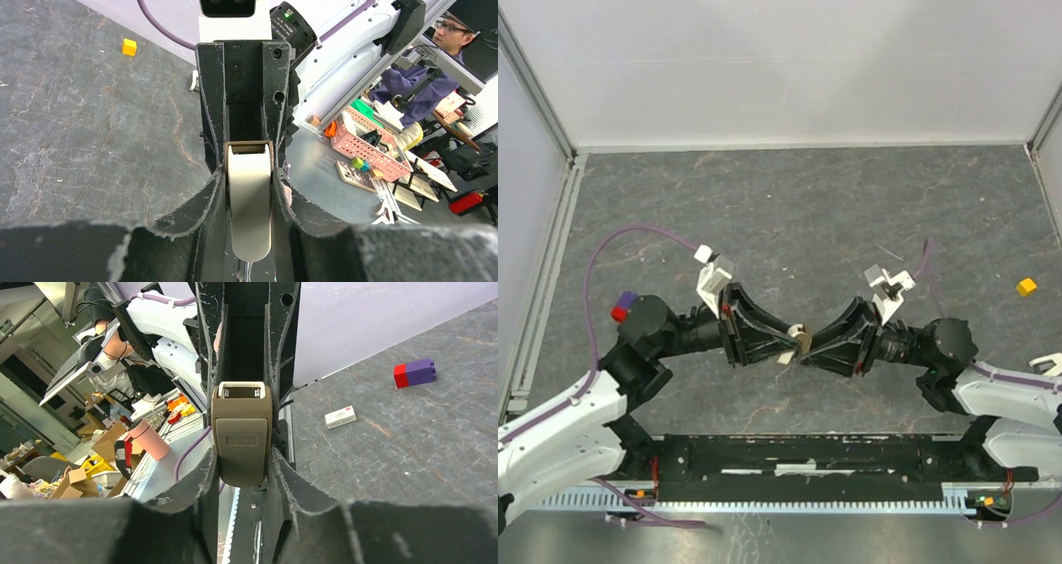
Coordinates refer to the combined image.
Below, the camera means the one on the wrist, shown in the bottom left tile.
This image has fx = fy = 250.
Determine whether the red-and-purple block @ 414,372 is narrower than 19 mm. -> No.
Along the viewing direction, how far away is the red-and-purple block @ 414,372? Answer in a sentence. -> From the viewpoint of this photo, the red-and-purple block @ 414,372 is 447 mm away.
